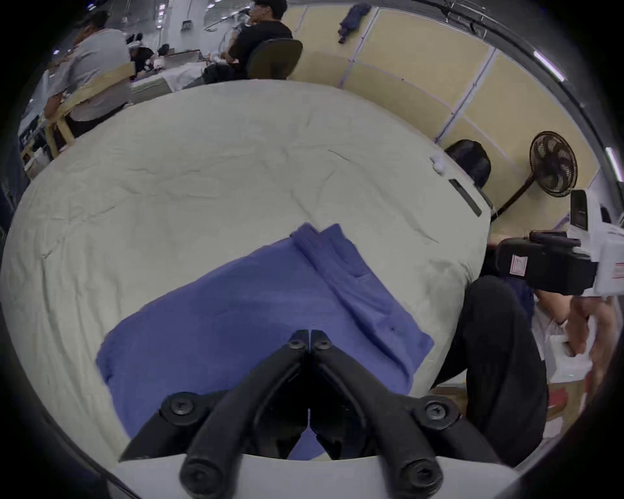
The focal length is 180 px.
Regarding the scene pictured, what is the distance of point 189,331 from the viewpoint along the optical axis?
127mm

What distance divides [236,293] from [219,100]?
23.26 inches

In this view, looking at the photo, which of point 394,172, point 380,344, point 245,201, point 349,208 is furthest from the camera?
point 394,172

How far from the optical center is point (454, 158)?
28.84 inches

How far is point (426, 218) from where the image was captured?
0.306 m

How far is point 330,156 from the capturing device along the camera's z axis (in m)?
0.321

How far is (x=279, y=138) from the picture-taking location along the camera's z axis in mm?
317

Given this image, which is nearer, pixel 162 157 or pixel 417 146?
pixel 162 157

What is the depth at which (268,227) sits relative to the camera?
0.680ft

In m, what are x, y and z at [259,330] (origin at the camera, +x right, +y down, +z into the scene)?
(-0.044, 0.067, 0.141)

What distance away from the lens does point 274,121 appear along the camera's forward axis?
1.174 ft

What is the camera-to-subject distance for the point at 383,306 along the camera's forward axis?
0.580 feet

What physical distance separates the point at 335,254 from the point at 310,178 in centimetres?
14.2

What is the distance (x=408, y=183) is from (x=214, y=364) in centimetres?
44.8

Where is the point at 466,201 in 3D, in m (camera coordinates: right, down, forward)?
(0.498, -0.159, 0.447)

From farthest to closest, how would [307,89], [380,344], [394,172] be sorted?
1. [307,89]
2. [394,172]
3. [380,344]

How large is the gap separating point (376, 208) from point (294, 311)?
20.4 cm

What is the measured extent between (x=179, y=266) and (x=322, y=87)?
3.757 feet

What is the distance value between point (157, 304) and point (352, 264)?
0.203 metres

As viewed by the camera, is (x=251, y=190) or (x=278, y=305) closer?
(x=278, y=305)

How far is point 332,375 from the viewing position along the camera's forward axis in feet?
0.210

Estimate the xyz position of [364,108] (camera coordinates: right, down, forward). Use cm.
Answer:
(24.2, -65.6, 66.7)

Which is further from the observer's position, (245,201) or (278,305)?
(245,201)
